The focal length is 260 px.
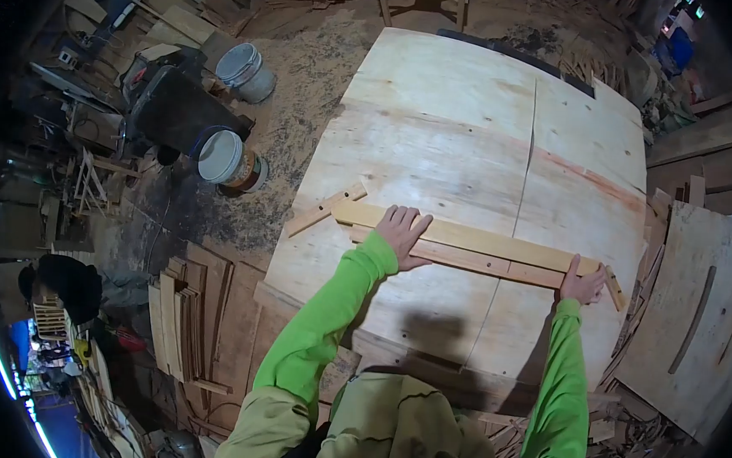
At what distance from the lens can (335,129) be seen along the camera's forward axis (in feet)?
2.014

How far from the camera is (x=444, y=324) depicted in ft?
1.704

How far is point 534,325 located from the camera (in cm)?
48.3

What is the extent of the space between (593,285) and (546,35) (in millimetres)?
2178

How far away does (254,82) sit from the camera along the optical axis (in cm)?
148.6

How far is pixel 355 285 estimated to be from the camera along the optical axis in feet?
1.416

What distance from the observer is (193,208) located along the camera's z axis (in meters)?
1.597

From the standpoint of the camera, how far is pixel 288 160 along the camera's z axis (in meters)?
1.506

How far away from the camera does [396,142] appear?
1.916 feet

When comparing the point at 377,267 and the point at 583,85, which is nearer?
the point at 377,267

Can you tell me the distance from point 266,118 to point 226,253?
3.080 feet

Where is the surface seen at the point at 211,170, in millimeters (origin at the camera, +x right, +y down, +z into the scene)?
(-819, -308, 1176)

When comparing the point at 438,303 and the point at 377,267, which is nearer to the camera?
the point at 377,267

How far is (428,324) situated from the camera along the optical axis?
0.524 m

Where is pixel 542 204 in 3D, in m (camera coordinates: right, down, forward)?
(0.419, -0.059, 0.512)

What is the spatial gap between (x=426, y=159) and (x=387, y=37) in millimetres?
451

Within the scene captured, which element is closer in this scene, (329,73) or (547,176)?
(547,176)

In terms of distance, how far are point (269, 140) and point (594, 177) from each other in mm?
1694

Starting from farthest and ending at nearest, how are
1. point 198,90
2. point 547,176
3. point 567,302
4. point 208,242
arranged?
point 208,242 → point 198,90 → point 547,176 → point 567,302

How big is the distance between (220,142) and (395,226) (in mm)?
1221

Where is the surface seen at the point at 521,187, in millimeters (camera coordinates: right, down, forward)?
(363, -98, 523)

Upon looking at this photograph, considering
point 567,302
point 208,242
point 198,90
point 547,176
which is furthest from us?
point 208,242

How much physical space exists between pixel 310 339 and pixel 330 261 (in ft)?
0.855
